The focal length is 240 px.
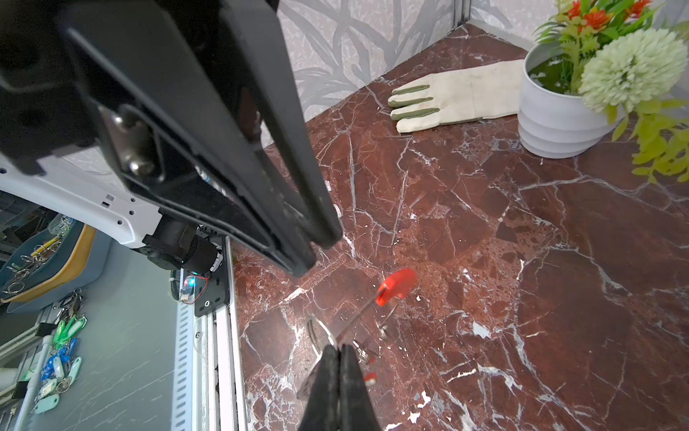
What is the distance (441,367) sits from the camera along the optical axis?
0.964 feet

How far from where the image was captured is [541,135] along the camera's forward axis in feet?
1.105

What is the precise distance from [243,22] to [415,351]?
0.347 metres

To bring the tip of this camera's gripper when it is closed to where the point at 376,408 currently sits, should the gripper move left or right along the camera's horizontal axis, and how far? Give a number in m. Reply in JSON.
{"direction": "right", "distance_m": 0.051}

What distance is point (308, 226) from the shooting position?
9.6 cm

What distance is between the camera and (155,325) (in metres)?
0.481

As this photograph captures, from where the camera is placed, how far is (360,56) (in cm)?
63.8

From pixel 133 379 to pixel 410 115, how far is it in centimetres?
70.1

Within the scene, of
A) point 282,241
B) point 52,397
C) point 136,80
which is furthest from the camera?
point 52,397

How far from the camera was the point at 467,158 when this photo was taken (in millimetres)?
416

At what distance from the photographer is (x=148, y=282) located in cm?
54.8

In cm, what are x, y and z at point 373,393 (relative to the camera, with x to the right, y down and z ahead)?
(4.8, 20.7, 30.6)

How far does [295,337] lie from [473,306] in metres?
0.256

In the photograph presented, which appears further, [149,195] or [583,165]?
[583,165]

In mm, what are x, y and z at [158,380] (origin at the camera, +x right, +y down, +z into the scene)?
(-306, 264, 419)

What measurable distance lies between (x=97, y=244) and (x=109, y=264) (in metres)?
0.057

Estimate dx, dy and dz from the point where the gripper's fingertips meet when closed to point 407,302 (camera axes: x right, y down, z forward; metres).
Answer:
(0.102, 0.062, 0.247)

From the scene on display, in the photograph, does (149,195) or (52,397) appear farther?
(52,397)

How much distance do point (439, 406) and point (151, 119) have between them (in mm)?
354

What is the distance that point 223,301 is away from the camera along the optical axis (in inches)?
17.31

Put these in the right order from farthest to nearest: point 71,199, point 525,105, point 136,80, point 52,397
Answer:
point 52,397 > point 525,105 > point 71,199 > point 136,80

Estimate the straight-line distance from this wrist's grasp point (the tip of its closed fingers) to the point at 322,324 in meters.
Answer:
0.289

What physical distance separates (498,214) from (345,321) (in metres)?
0.268

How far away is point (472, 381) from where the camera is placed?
278mm

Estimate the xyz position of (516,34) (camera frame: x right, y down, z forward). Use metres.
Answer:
(0.394, -0.374, 0.529)

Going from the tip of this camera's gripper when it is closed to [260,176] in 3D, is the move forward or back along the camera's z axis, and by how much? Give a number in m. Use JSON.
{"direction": "back", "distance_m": 0.023}

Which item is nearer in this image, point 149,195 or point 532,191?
point 149,195
